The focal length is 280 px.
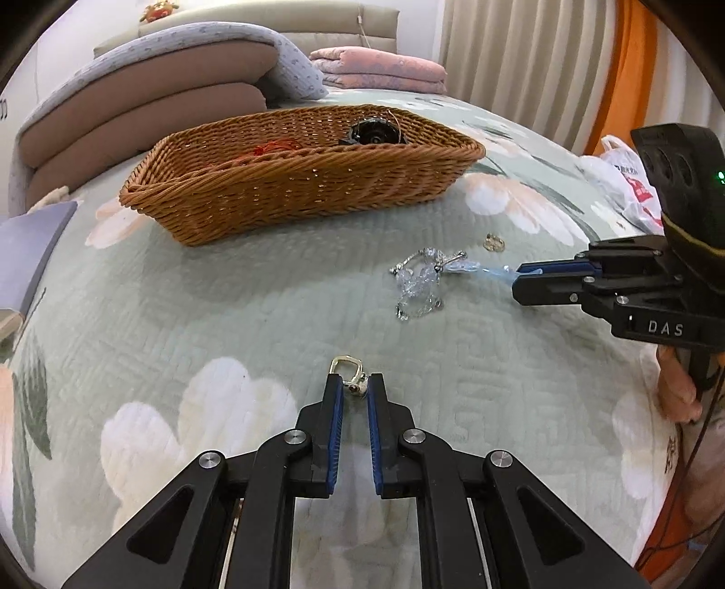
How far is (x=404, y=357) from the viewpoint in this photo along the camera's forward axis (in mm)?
137

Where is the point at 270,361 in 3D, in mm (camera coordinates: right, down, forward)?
(-42, 25, 131)

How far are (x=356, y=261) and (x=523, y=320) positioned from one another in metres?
0.116

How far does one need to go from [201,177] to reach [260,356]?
0.102 m

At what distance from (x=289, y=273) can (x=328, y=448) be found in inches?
4.57

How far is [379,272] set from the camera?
0.571ft

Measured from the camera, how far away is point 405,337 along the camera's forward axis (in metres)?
0.145

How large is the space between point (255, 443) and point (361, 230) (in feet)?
0.520

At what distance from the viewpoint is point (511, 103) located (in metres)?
1.222

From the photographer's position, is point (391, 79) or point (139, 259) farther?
point (391, 79)

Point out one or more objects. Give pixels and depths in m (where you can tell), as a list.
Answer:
- wicker basket (295,190): 0.170 m
- small gold earring (349,369): 0.132 m
- folded pink blanket (380,68)
- plastic bag (625,181)
- crystal bracelet (418,281)

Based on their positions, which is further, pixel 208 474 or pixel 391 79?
pixel 391 79

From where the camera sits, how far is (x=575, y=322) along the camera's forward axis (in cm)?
16.0

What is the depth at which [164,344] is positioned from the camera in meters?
0.129

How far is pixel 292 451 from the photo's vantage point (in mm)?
73

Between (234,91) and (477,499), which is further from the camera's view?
(234,91)

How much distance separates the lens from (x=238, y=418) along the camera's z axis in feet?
0.364

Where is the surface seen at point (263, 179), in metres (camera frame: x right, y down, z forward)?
(-0.055, -0.077, 0.146)
